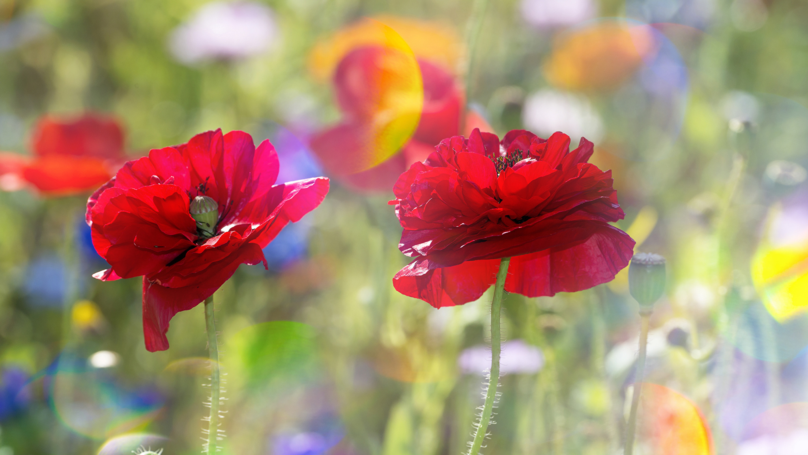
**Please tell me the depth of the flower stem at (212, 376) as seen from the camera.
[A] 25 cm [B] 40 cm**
[A]

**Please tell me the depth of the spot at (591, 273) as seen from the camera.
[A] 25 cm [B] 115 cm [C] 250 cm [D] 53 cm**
[A]

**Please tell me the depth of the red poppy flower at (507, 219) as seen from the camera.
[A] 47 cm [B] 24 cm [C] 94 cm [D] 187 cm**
[B]

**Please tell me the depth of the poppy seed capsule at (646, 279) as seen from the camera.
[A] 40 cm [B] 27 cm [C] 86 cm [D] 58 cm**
[B]

